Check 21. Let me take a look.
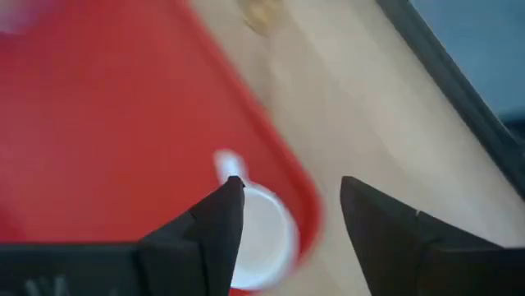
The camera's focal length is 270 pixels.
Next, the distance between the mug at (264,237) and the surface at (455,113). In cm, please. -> 29.1
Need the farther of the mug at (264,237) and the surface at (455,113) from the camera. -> surface at (455,113)
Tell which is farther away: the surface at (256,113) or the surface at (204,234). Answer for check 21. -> surface at (256,113)
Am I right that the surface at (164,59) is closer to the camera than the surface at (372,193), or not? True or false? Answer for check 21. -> False
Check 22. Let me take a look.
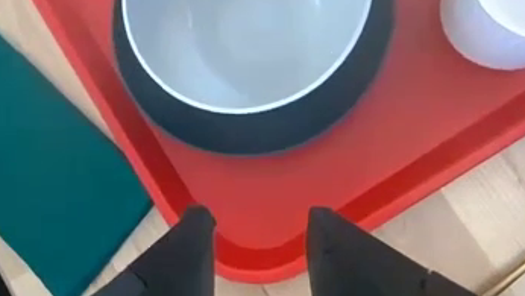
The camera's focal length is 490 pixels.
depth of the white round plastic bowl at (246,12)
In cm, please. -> 34.5
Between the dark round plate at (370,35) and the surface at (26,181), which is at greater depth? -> surface at (26,181)
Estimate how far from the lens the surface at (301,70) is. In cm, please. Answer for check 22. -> 33.7
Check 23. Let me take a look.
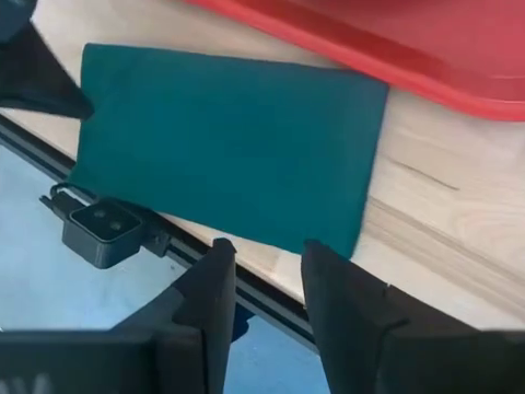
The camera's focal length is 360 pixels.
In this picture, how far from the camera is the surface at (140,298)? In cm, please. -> 131.0
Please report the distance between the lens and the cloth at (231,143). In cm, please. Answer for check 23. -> 24.9
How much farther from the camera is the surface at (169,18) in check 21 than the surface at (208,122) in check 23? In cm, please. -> 9.8
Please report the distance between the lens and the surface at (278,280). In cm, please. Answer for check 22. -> 34.2
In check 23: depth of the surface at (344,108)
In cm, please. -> 21.9
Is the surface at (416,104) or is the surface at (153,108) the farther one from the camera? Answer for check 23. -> surface at (153,108)
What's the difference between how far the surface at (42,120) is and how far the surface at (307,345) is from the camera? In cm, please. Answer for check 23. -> 4.6
